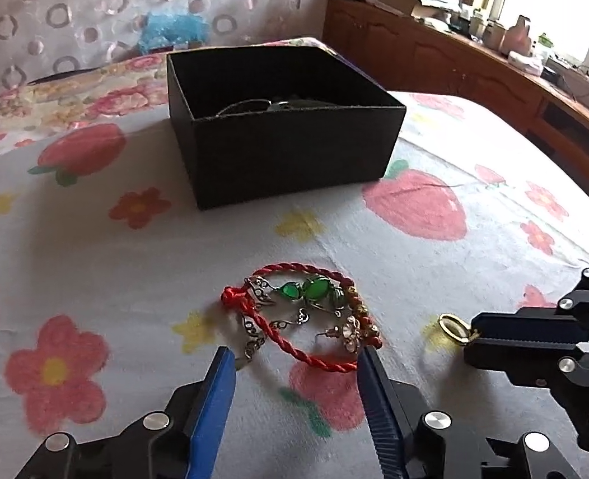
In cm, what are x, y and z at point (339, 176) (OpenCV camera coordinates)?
(2.8, -3.9, 21.1)

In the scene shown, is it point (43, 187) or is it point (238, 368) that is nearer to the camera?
point (238, 368)

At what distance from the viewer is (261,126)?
162 millimetres

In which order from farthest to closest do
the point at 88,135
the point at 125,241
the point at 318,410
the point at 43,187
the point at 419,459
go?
the point at 88,135, the point at 43,187, the point at 125,241, the point at 318,410, the point at 419,459

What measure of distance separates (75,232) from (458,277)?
217mm

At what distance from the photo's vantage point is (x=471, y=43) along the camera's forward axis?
120.0 centimetres

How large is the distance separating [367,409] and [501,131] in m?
0.397

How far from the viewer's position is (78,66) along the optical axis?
1467mm

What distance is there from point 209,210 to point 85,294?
81mm

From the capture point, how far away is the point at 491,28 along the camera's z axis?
4.208 feet

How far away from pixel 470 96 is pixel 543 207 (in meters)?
1.264

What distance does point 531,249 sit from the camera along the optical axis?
0.206 m

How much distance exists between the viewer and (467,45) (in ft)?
3.795

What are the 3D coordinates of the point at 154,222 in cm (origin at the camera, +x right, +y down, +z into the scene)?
(-7.6, -1.0, 17.8)

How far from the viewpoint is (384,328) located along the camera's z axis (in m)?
0.149

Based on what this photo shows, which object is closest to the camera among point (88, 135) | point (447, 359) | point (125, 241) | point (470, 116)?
point (447, 359)

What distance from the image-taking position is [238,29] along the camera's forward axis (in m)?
1.757

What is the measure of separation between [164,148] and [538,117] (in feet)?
4.335

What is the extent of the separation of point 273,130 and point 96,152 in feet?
0.481

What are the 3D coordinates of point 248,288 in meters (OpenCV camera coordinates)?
(-0.020, 0.022, 0.152)

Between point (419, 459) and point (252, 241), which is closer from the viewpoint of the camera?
point (419, 459)

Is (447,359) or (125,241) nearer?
(447,359)

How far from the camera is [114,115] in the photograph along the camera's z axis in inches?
31.97
